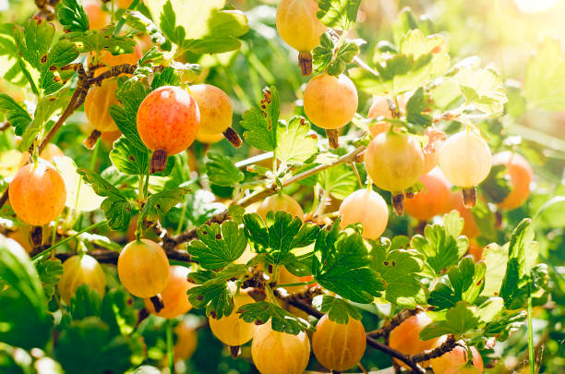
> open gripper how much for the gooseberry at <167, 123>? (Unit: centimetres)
About 1.8 centimetres.
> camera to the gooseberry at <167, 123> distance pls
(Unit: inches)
About 8.2 inches.
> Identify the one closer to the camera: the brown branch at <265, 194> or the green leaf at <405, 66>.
The green leaf.
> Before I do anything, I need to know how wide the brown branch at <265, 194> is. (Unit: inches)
About 0.1 inches.
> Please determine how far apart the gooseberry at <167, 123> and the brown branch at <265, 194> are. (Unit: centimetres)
About 5.6 centimetres.
